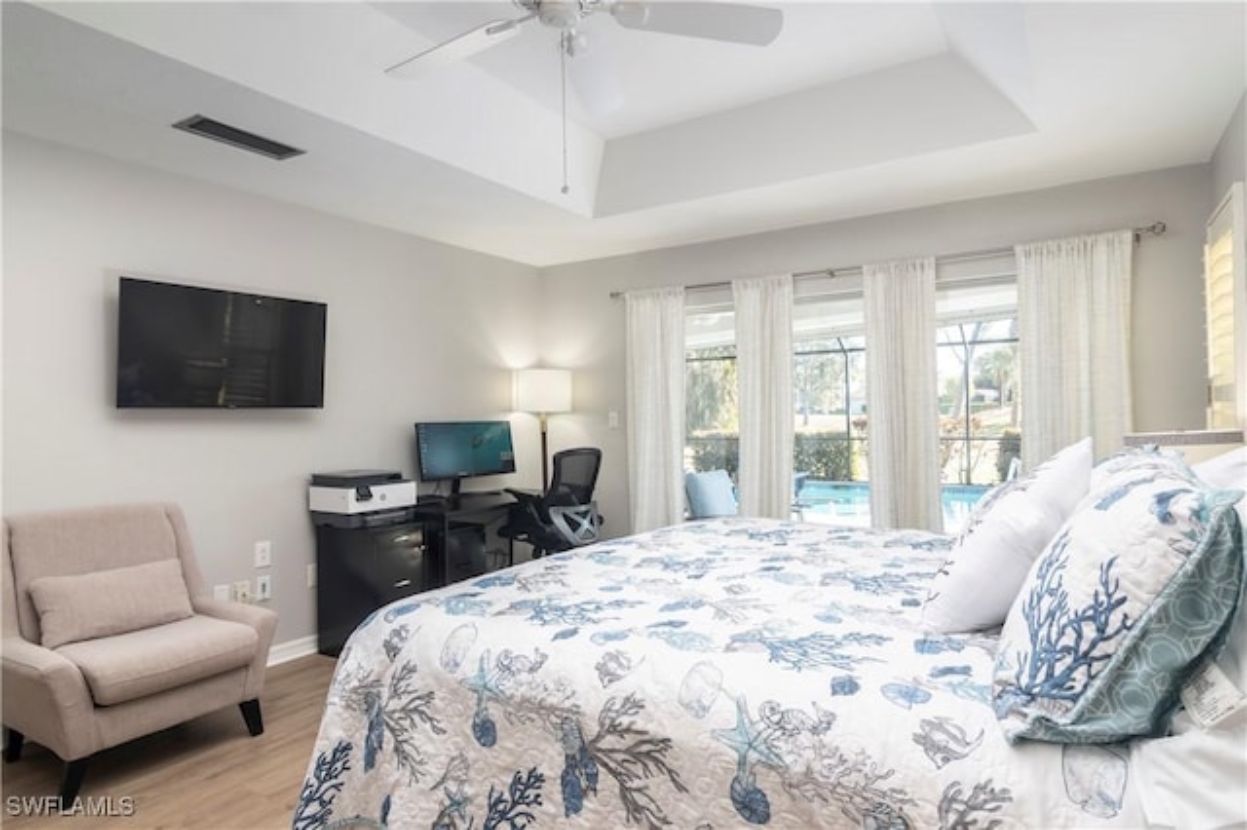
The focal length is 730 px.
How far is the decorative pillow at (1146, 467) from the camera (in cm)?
159.1
